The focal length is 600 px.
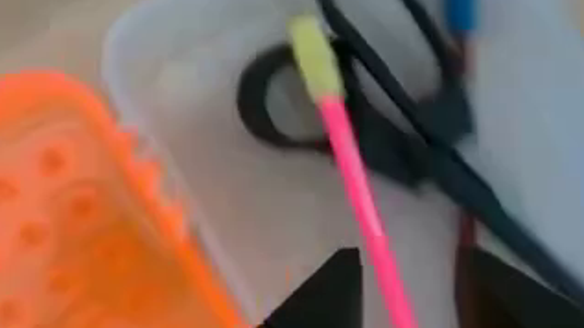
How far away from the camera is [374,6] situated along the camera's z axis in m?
0.20

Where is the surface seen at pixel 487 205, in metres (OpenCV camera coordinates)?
(0.069, 0.015, 0.205)

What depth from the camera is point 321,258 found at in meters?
0.21

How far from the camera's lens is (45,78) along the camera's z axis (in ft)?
0.62

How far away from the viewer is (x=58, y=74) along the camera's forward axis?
189 millimetres

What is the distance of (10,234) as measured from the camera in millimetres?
187

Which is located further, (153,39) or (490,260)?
(153,39)

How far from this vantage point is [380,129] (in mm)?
195

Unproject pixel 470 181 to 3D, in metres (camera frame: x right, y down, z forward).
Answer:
(0.062, 0.006, 0.203)

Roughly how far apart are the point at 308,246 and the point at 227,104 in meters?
0.06

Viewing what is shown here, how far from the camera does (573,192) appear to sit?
220mm

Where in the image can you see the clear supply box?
[564, 192]

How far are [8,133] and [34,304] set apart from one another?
0.05m

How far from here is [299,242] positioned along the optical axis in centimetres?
20.5

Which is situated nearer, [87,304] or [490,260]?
[490,260]

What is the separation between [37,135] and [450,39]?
0.14 meters

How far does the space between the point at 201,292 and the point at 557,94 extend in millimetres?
147

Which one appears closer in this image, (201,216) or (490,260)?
(490,260)
